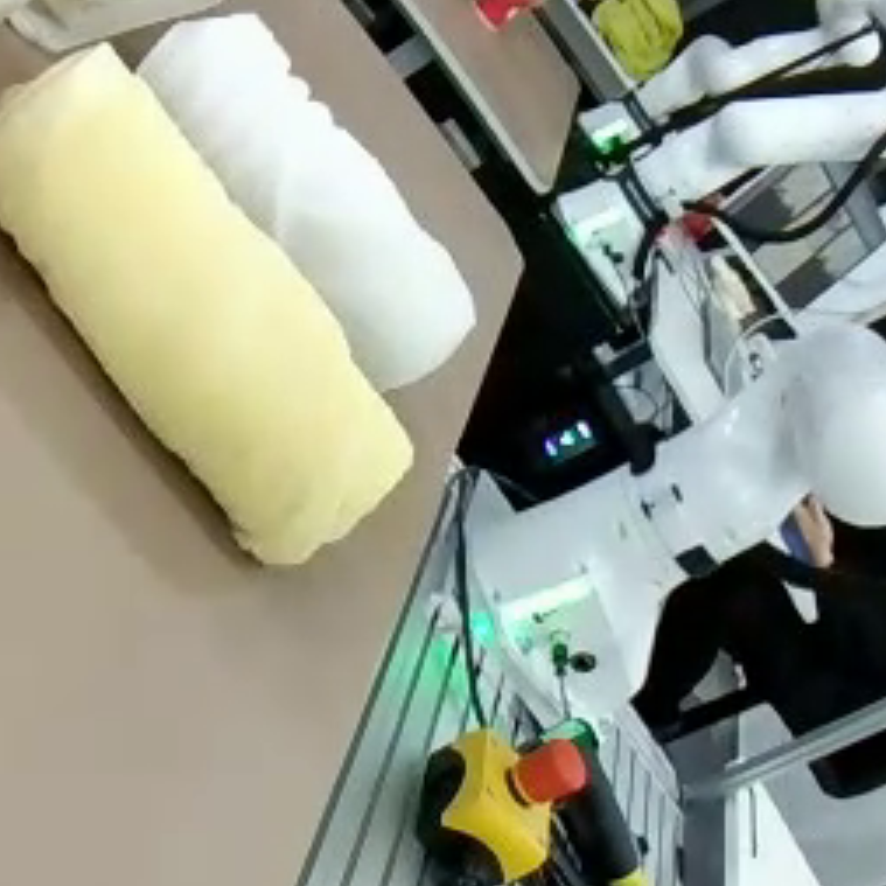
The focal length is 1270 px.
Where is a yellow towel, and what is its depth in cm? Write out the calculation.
Location: (211, 334)
Edge pixels: (15, 87), (360, 520)
Span in the image = √((360 − 15)² + (520 − 87)²) = 554 px
Physical span ≈ 21.2 cm
Distance = focal length × physical span ÷ span in the image = 1270 × 21.2 ÷ 554 = 48.6 cm
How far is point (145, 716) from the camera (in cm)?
42.6
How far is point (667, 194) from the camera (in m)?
2.084
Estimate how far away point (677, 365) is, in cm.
220.0
